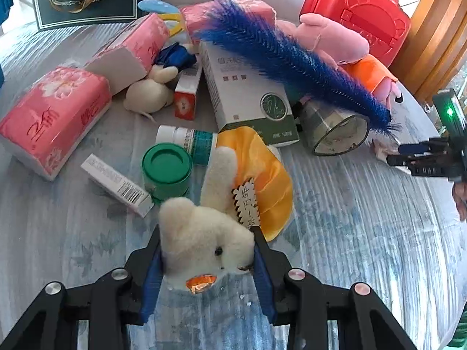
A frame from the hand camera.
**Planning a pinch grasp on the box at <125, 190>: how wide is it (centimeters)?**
2 cm wide.

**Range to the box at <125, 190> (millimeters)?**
I'd say 181 mm.

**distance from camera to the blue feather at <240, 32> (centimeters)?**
Approximately 18 cm.

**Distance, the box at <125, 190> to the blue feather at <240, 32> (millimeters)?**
Around 179 mm, point to point.

